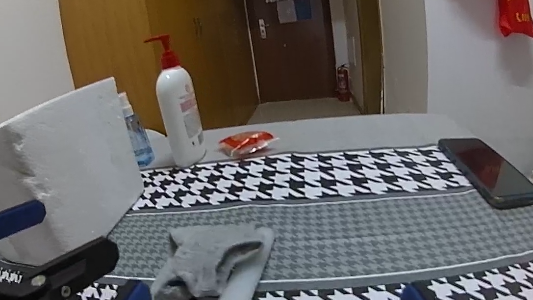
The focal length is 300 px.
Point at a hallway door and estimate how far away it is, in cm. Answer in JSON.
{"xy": [286, 24], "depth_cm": 331.4}
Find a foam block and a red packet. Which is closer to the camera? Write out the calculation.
Foam block: pixel (54, 166), depth ≈ 22.2 cm
Red packet: pixel (247, 142), depth ≈ 42.1 cm
Depths: 22.2 < 42.1
Closer: foam block
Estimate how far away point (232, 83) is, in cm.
265.0
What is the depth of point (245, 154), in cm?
43.6
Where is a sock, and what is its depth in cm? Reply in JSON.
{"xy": [215, 259], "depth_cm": 20.4}
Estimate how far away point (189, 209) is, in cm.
32.6
